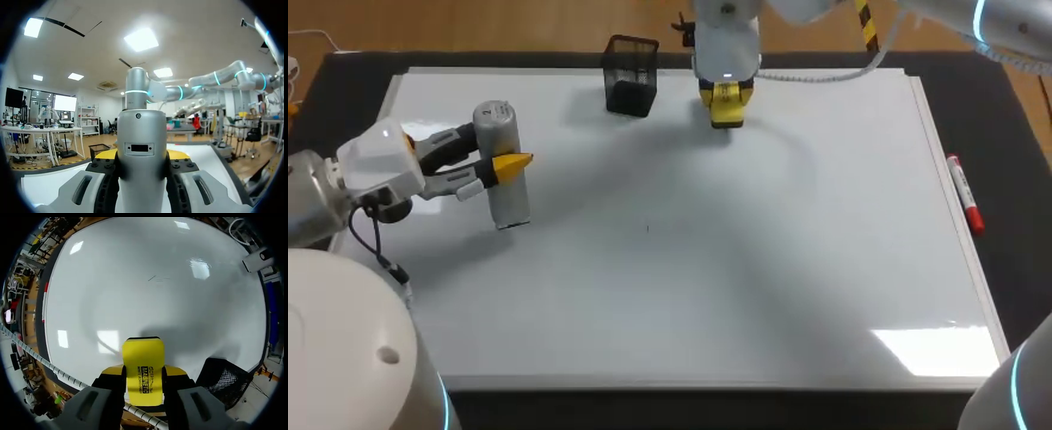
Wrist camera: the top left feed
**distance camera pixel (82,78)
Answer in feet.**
10.6ft

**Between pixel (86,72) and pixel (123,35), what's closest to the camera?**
Pixel (123,35)

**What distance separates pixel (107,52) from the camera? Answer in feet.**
6.6ft

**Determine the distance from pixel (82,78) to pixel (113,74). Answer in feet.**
4.9ft

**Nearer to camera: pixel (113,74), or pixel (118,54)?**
Pixel (118,54)

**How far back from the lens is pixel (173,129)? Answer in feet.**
5.7ft

